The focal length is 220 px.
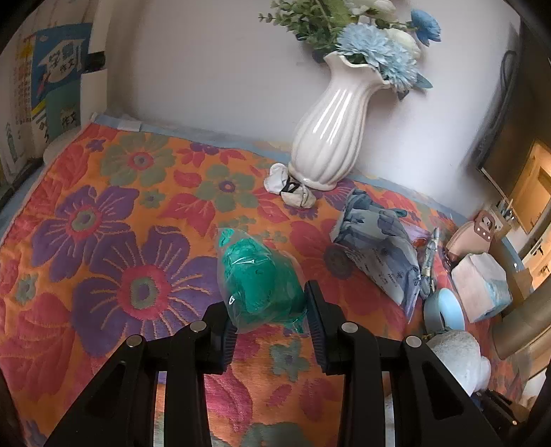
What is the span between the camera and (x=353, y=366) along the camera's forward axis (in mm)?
55

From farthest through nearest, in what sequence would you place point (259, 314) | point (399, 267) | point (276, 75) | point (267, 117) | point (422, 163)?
point (422, 163)
point (267, 117)
point (276, 75)
point (399, 267)
point (259, 314)

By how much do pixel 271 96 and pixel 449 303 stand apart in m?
0.38

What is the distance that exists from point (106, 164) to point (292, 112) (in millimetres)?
287

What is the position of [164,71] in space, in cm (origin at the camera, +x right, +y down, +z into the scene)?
(-17.6, -24.6, 25.2)

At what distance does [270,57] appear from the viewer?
0.26 meters

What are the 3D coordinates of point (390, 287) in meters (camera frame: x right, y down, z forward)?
(0.105, 0.058, 0.173)

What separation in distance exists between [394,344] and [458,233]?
12.38 inches

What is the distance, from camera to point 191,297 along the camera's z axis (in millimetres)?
130

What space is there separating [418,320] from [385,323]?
0.05 meters

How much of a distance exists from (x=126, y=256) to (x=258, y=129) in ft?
0.96

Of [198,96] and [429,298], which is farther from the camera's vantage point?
[198,96]

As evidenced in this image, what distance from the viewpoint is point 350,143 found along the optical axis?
234 mm

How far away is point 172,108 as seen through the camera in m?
0.30

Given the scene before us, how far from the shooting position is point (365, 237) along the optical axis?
0.543 ft

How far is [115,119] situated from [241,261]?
1.035 ft

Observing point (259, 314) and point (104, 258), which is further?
point (104, 258)

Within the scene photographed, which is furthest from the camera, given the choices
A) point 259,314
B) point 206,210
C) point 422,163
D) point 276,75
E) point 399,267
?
point 422,163

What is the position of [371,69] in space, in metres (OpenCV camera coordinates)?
(0.101, -0.162, 0.168)

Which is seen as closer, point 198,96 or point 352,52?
point 352,52

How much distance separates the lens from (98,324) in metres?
0.09

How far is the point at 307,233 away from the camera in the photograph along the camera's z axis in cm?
21.3

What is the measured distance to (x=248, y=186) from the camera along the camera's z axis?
0.778 feet
